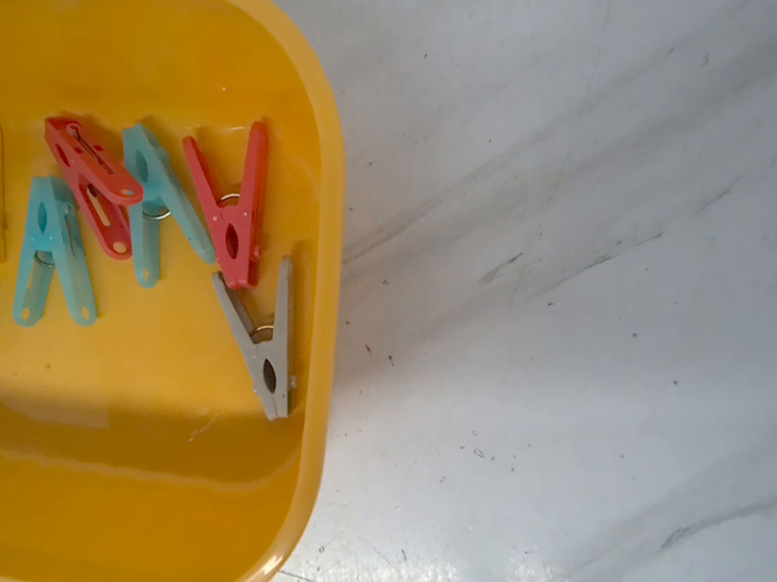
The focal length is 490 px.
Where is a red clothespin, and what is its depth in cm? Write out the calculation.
Pixel: (103, 184)
Edges: (76, 196), (124, 165)
Apparent size = √((124 - 76)² + (196 - 165)²) = 57 px
Physical size ≈ 2.2 cm
Depth = focal length · physical size / apparent size = 490 · 2.2 / 57 = 18.9 cm
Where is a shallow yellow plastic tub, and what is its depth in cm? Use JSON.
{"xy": [78, 470], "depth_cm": 20.5}
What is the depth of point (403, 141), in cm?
17.8
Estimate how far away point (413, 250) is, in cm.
18.0
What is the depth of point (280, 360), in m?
0.184
